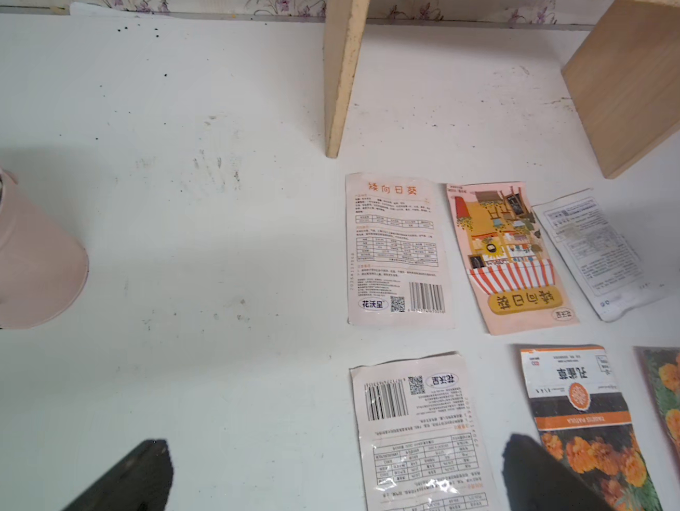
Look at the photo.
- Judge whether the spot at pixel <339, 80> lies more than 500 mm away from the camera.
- no
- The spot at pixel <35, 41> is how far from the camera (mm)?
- 429 mm
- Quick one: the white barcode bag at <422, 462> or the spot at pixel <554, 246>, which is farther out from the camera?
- the spot at pixel <554, 246>
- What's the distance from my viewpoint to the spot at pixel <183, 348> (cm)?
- 31 cm
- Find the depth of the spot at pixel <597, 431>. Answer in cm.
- 34 cm
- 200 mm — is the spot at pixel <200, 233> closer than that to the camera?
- no
